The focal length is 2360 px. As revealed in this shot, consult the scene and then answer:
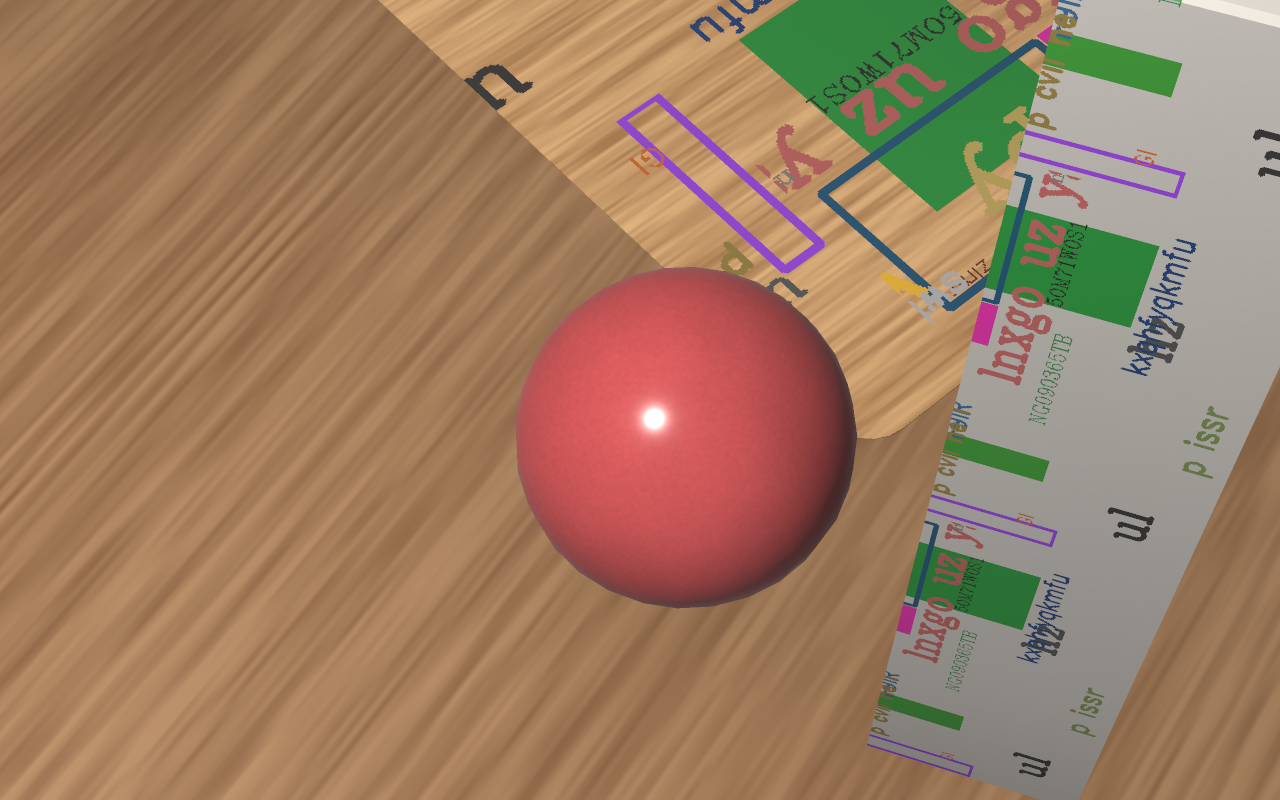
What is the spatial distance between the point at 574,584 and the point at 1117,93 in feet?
0.608

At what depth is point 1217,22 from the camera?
0.769ft

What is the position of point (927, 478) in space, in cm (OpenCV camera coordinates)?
(5.2, 1.4, 42.3)

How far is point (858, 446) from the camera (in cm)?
42.7

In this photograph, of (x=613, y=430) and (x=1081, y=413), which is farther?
(x=613, y=430)

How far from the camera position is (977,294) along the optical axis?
1.460 ft

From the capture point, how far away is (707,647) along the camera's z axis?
0.404 meters

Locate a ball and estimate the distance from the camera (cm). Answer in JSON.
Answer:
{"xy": [685, 437], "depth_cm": 36.5}

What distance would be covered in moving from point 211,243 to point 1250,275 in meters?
0.237

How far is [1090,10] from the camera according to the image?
9.40 inches

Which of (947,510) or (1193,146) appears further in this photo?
(947,510)

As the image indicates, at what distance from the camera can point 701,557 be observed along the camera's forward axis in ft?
1.220

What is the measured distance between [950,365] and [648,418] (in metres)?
0.091

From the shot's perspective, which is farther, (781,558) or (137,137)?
(137,137)

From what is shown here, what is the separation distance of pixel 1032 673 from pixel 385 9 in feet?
0.674

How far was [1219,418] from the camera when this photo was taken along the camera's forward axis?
0.288 m

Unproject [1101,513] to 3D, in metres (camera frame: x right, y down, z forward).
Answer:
(0.061, 0.015, 0.314)

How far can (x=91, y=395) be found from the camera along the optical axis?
1.405 feet
